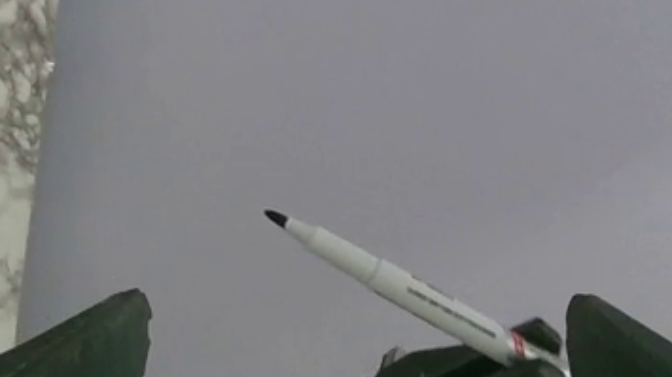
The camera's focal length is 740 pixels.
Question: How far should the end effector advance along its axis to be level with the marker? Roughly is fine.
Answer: 4 cm

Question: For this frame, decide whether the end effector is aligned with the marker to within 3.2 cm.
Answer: no

